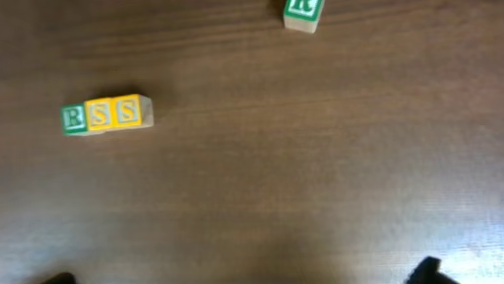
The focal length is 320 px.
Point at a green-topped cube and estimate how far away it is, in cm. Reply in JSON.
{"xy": [299, 15], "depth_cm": 28.1}
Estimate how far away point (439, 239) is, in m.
0.304
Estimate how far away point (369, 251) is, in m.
0.318
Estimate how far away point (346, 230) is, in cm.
32.1
